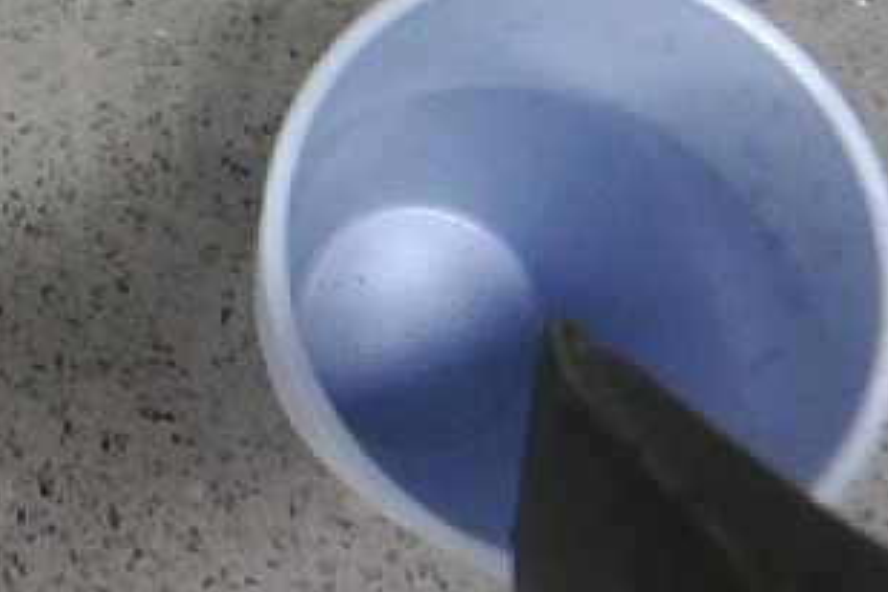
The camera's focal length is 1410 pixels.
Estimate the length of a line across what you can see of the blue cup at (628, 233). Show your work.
Real span ≈ 8.0 cm
Opposite edges: (258, 318), (886, 175)
Span in the image = sqrt((886 - 258)^2 + (318 - 175)^2) = 644 px
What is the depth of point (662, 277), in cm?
22.9
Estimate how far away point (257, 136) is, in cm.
28.1
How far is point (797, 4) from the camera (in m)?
0.295
